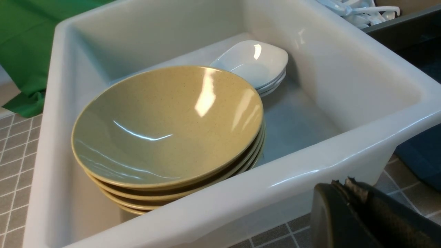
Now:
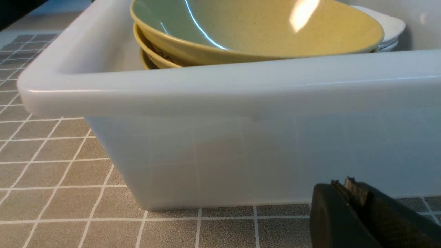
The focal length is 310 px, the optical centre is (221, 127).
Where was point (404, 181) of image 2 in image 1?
[302, 207]
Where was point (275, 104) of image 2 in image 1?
[197, 230]
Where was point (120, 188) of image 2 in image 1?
out of view
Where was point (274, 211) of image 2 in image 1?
out of view
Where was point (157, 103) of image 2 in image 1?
out of view
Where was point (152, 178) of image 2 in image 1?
out of view
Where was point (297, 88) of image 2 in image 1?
[206, 218]
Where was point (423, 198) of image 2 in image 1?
hidden
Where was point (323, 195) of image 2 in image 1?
on the gripper
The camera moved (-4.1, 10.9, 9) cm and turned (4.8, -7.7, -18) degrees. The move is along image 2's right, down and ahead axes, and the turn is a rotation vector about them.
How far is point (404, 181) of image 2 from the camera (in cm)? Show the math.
Same point in image 1: (302, 207)
Lens distortion: small
Corrected for the turn = (302, 207) rotated by (-4.8, 7.7, 18) degrees = (315, 269)
Disparity in x = 315 - 404 = -89 px
Pixels from centre = 315 - 221 = 94 px
Depth = (focal length * move right - pixels from centre * move ahead) / disparity = (310 * (-4.1) - 94 * 9) / (-89) = (-1271 - 846) / (-89) = -2117 / (-89) = 23.8 cm
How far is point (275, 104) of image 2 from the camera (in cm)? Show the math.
Same point in image 1: (197, 230)
Lens distortion: small
Corrected for the turn = (197, 230) rotated by (-4.8, 7.7, 18) degrees = (202, 252)
Disparity in y = 252 - 104 = 148 px
Pixels from centre = 252 - 127 = 125 px
Depth = (focal length * move down - pixels from centre * move ahead) / disparity = (310 * 10.9 - 125 * 9) / 148 = (3379 - 1125) / 148 = 2254 / 148 = 15.2 cm
